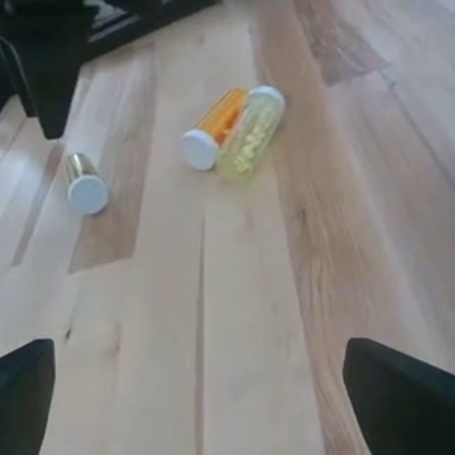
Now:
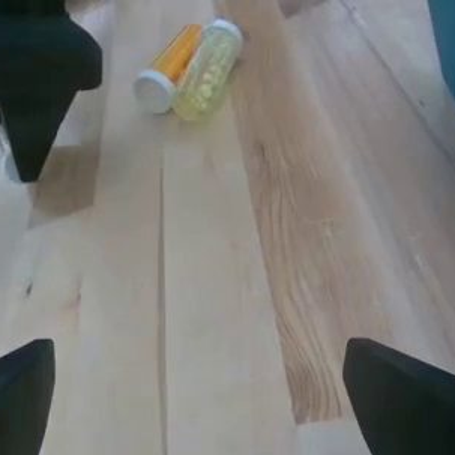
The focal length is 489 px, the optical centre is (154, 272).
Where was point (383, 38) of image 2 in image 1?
[424, 113]
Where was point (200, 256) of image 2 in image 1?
[239, 315]
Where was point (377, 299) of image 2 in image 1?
hidden
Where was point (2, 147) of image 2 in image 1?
[45, 190]
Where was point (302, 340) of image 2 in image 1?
[341, 410]
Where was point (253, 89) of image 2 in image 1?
[294, 153]
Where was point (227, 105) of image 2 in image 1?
[268, 167]
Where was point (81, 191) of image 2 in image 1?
[123, 240]
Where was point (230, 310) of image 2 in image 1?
[268, 372]
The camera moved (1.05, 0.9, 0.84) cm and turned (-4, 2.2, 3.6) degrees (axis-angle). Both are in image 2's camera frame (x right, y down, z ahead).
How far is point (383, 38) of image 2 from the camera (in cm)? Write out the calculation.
Match in image 1: (424, 113)
Lens distortion: small
Without the rotation = (424, 113) rotated by (4, -2.2, -3.6) degrees = (395, 62)
Parallax in y = 62 - 38 = 24 px
Pixels from centre = 62 - 272 = -210 px
Depth = (focal length * move down - pixels from centre * move ahead) / parallax = (489 * 0.9 - (-210) * 0.84) / 24 = (440.1 - (-176.4)) / 24 = 616.5 / 24 = 25.7 cm
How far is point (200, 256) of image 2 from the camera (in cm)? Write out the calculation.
Match in image 1: (239, 315)
Lens distortion: small
Without the rotation = (239, 315) rotated by (4, -2.2, -3.6) degrees = (221, 276)
Parallax in x = 221 - 200 = 21 px
Pixels from centre = 221 - 154 = 67 px
Depth = (focal length * move right - pixels from centre * move ahead) / parallax = (489 * 1.05 - 67 * 0.84) / 21 = (513.45 - 56.28) / 21 = 457.17 / 21 = 21.8 cm
